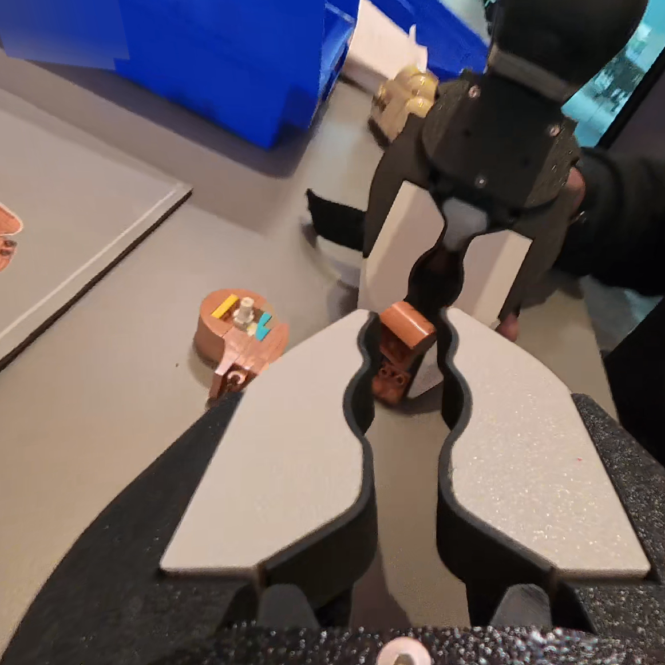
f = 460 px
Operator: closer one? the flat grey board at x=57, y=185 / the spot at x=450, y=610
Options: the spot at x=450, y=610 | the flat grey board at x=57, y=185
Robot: the spot at x=450, y=610
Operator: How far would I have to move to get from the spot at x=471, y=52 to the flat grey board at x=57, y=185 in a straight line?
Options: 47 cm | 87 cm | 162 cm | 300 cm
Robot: 87 cm
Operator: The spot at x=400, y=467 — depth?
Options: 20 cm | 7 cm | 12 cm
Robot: 20 cm
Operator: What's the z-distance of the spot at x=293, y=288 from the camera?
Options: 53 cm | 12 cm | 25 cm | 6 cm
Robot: 25 cm
